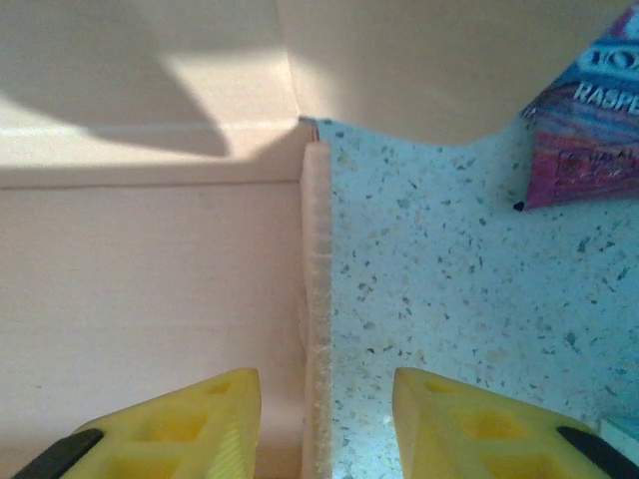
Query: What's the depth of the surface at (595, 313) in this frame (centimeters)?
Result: About 13 centimeters.
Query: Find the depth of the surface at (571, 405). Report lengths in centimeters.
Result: I'd estimate 13 centimeters.
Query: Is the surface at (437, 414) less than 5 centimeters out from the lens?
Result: nope
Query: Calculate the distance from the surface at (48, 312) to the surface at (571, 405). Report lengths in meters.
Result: It's about 0.18 meters.
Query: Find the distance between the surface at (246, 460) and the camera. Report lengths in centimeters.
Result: Approximately 8 centimeters.
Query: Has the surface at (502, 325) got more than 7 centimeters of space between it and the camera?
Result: yep
